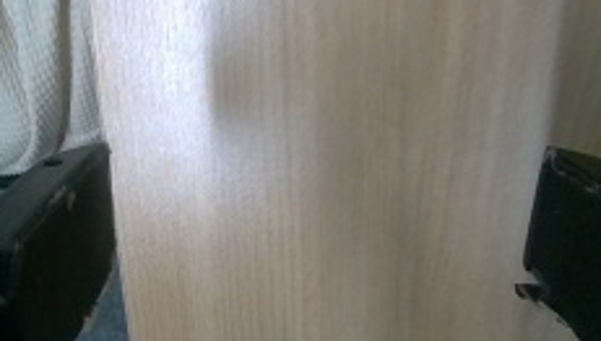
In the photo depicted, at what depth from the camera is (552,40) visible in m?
0.129

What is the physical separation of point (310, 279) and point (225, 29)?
7.0cm

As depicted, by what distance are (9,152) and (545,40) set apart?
174mm

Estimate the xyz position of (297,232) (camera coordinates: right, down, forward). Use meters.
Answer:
(-0.001, 0.016, 0.149)

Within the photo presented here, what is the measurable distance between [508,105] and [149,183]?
91 mm

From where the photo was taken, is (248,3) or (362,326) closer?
(248,3)

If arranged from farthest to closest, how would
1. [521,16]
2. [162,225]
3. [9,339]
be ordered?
[162,225], [521,16], [9,339]

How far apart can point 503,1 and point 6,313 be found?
4.52 inches

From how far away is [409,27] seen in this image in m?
0.130

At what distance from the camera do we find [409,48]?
13.2 cm

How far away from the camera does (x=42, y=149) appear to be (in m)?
0.195

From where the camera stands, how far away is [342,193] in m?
0.145

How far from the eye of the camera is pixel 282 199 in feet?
0.480

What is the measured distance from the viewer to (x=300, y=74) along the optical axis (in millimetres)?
135

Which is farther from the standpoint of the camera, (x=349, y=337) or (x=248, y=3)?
(x=349, y=337)

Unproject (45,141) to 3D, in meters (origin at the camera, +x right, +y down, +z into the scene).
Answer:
(-0.090, -0.010, 0.193)

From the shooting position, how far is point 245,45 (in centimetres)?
13.3

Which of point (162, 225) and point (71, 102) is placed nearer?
point (162, 225)

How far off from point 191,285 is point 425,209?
2.62 inches

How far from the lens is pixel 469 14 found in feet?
0.421

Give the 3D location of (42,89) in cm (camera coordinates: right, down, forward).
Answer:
(-8.4, -2.6, 17.8)

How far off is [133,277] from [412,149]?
0.083m

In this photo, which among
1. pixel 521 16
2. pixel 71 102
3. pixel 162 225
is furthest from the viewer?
pixel 71 102
